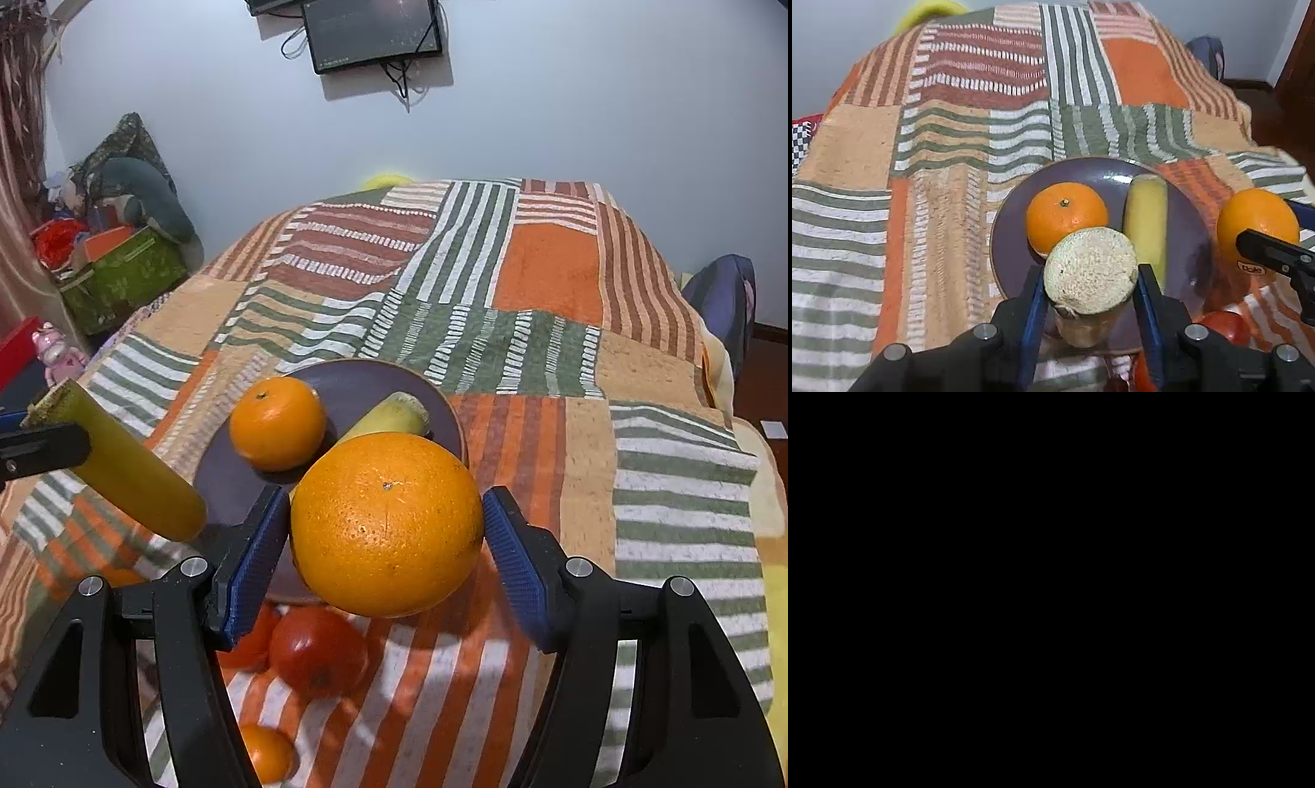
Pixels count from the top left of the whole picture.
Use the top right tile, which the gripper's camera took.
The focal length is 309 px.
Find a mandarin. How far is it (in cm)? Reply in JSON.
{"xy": [1067, 218], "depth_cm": 22.6}
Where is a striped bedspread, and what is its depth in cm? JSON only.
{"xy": [856, 183], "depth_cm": 25.6}
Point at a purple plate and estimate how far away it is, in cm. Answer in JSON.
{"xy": [1012, 223], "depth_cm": 26.0}
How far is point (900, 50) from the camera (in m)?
0.348
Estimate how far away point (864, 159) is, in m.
0.273
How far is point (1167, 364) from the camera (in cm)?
6.9
